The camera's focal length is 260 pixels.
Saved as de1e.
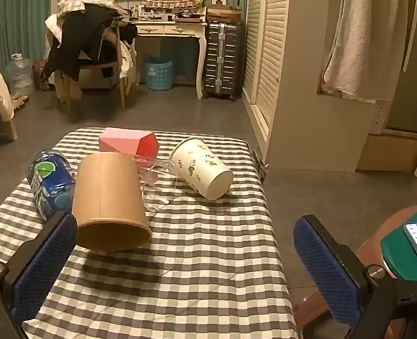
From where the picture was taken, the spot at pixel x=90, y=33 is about 1.32 metres away.
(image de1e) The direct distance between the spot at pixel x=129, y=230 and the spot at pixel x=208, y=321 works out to 0.13 metres.
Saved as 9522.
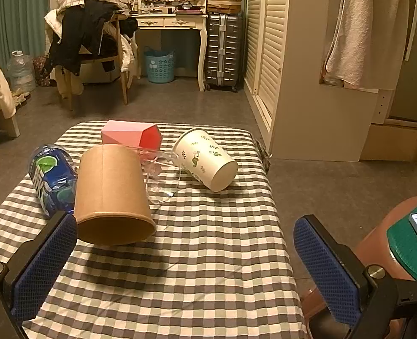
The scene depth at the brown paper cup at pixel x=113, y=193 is 0.23 metres.
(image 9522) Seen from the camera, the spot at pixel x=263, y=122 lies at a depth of 1.57 metres.
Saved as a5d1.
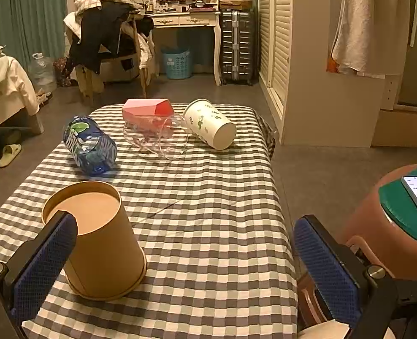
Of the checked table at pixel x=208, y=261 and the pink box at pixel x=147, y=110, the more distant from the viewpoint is the pink box.
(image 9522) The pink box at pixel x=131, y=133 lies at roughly 0.40 metres from the camera.
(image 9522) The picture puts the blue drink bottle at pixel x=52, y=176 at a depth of 0.27 metres.
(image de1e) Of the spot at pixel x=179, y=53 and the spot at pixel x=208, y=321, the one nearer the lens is the spot at pixel x=208, y=321.
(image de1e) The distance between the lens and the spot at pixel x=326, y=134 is 1.32 metres.
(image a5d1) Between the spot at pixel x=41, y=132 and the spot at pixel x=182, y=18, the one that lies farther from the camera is the spot at pixel x=182, y=18.
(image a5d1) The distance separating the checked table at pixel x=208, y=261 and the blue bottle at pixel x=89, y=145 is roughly 0.23 metres.
